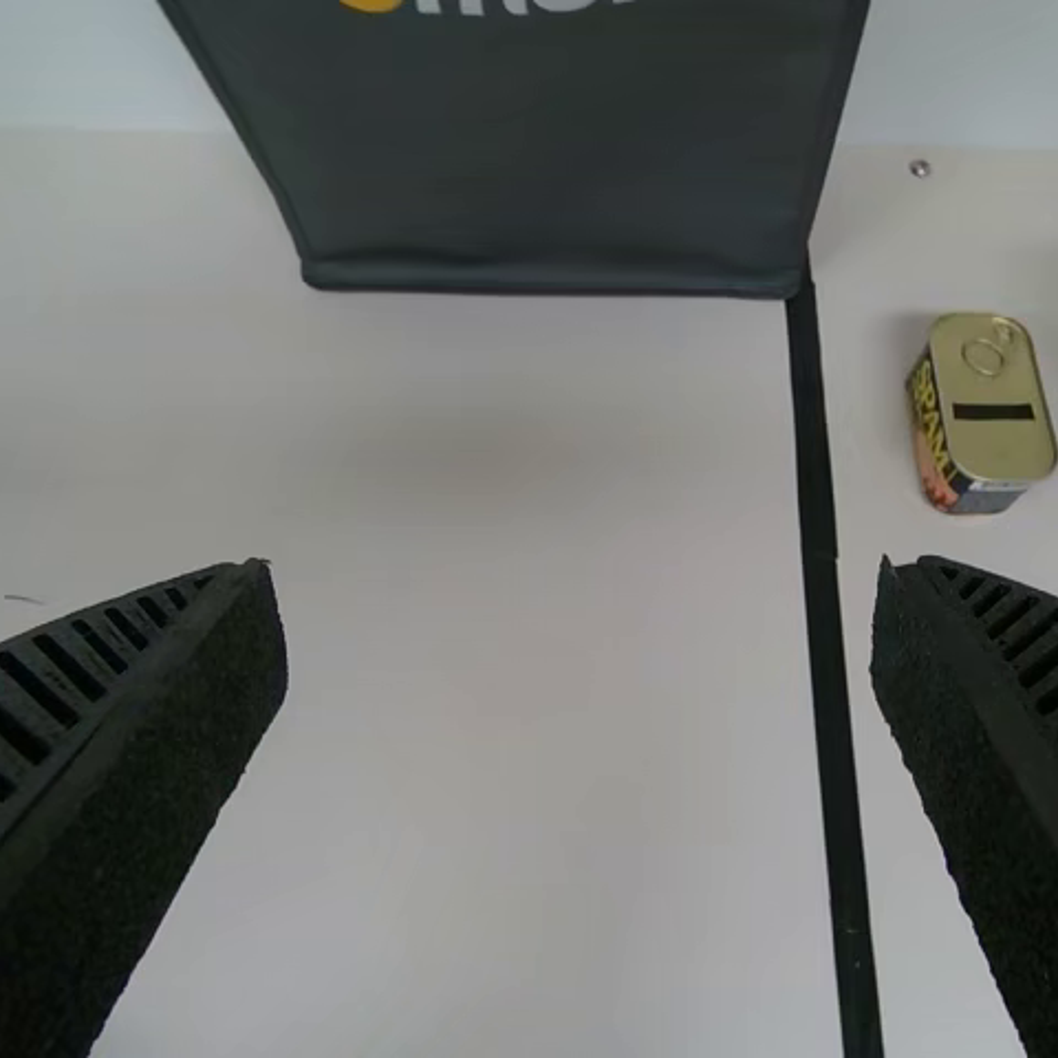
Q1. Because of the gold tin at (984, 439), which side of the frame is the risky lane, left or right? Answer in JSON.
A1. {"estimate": "right"}

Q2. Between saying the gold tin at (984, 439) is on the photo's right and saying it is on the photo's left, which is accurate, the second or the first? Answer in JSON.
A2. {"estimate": "the first"}

